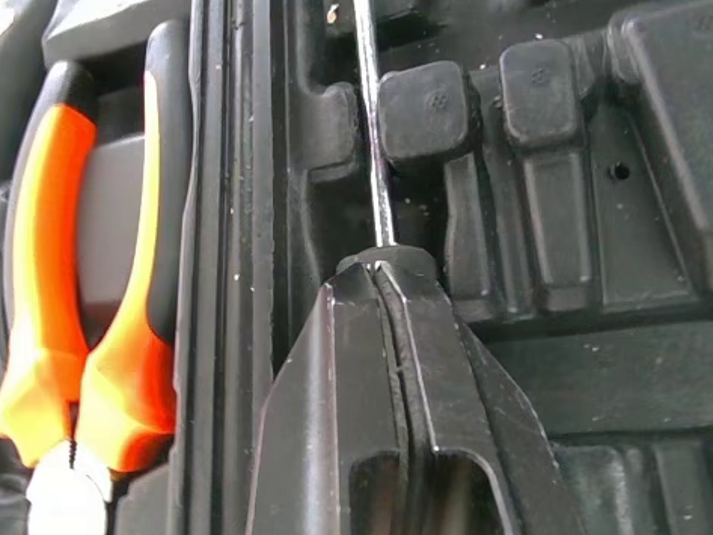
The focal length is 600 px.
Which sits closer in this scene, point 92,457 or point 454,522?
point 454,522

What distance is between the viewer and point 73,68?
0.155 meters

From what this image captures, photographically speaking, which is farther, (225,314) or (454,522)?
(225,314)

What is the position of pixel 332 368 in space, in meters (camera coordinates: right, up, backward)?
(-0.003, -0.012, -0.069)

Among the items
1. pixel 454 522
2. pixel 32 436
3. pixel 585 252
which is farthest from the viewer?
pixel 32 436

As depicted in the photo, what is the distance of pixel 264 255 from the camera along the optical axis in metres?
0.111

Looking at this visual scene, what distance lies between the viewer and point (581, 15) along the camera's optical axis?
0.125 meters

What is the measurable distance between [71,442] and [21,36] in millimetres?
115

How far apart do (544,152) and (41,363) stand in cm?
10.9

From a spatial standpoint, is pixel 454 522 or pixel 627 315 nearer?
pixel 454 522

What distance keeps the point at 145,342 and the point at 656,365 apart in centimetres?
9.4

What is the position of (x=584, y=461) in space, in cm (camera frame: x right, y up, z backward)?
(3.6, -3.0, -9.5)

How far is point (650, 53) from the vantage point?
101 mm

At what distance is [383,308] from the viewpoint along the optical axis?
86 mm

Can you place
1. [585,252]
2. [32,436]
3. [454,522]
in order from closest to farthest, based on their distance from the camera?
[454,522] < [585,252] < [32,436]

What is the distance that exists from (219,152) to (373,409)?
0.075 meters

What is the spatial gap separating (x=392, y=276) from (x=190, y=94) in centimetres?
7.0

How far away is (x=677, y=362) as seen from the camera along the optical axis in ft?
0.334

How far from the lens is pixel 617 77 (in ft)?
0.342

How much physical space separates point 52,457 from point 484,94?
4.45 inches

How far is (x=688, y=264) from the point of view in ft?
0.318

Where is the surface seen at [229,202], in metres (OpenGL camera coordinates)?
(-0.025, 0.013, -0.118)

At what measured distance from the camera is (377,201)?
0.382 feet
